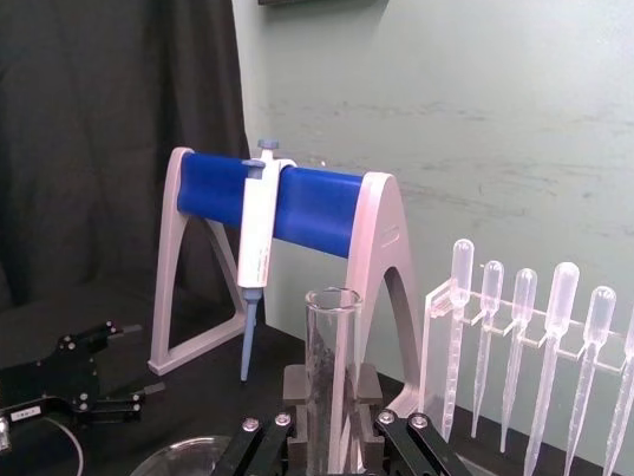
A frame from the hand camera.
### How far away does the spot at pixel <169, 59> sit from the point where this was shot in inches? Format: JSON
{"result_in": 32.3}

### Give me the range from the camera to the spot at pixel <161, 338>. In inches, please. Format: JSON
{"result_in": 22.9}

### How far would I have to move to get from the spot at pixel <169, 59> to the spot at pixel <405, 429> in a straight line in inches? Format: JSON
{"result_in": 32.8}

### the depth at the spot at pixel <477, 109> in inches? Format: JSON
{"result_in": 27.0}

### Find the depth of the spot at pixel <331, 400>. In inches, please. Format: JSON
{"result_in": 5.7}

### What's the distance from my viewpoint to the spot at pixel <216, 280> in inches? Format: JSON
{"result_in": 40.4}

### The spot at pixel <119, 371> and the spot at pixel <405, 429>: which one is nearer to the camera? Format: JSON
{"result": "spot at pixel <405, 429>"}

